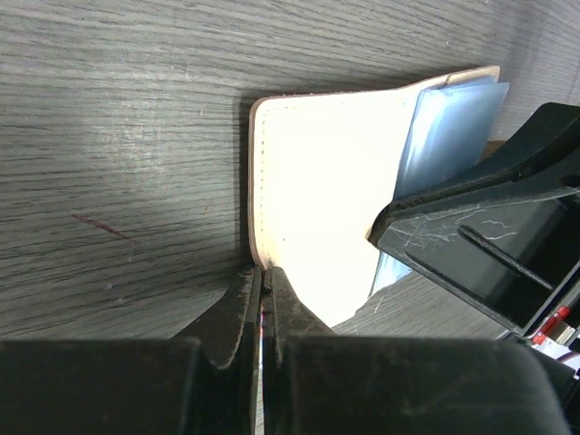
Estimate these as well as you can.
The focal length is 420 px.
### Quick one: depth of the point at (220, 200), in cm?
Approx. 12.8cm.

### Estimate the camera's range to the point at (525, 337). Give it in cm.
Approx. 18.2cm.

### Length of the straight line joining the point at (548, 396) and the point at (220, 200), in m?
Approx. 0.106m.

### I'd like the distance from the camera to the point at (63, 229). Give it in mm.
Approx. 98mm.

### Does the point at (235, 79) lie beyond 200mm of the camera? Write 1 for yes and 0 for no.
0

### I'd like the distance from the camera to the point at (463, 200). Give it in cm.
Approx. 17.0cm.

